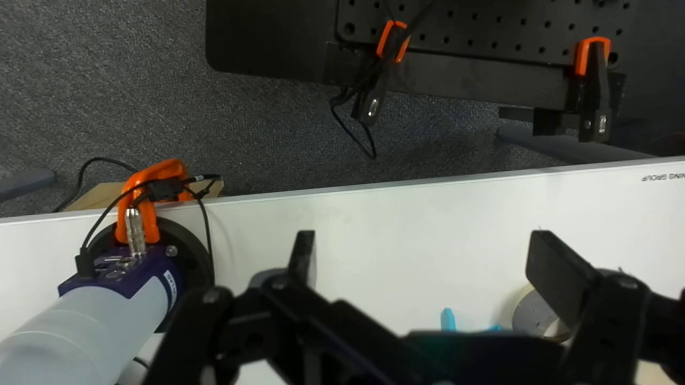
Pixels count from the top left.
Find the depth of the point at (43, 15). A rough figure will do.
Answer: The depth is 110 cm.
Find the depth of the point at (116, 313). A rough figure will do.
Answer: The depth is 36 cm.
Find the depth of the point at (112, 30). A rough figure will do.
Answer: The depth is 111 cm.
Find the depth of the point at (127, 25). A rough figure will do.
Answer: The depth is 111 cm.
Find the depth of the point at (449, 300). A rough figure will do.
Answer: The depth is 52 cm.
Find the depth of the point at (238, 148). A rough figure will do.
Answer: The depth is 122 cm.
